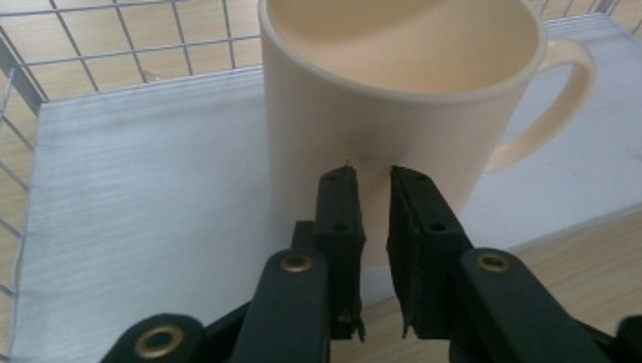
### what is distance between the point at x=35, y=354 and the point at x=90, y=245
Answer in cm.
Approximately 4.2 centimeters.

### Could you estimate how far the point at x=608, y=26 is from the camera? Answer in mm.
I'd estimate 295 millimeters.

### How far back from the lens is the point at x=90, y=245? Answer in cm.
Depth: 16.3 centimeters.

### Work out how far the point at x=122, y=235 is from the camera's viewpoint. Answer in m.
The point at x=122, y=235 sits about 0.166 meters away.

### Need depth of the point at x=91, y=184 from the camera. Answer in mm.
It's 181 millimeters away.

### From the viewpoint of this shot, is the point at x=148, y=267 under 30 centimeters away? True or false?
true

